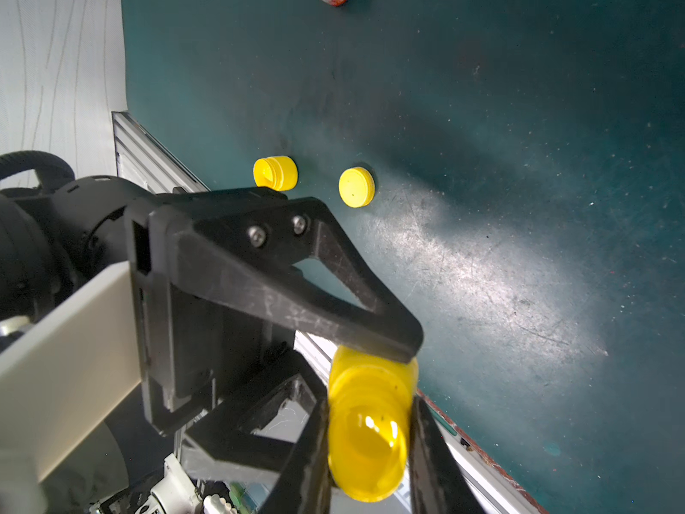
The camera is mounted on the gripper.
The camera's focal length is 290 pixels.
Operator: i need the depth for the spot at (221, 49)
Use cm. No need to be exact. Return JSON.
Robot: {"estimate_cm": 34}
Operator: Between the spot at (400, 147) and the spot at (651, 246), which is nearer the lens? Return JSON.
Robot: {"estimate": "spot at (651, 246)"}
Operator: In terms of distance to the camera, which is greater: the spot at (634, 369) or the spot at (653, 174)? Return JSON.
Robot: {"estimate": "spot at (634, 369)"}
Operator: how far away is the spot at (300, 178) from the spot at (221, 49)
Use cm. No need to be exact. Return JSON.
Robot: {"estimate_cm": 17}
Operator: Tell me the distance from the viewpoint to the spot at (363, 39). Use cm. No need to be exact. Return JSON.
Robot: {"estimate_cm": 23}
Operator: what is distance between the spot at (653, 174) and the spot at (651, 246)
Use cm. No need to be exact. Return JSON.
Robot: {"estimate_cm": 4}
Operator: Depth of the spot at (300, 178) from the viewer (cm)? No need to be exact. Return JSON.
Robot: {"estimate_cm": 31}
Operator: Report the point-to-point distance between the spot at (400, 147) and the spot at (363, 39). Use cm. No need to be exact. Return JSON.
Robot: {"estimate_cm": 9}
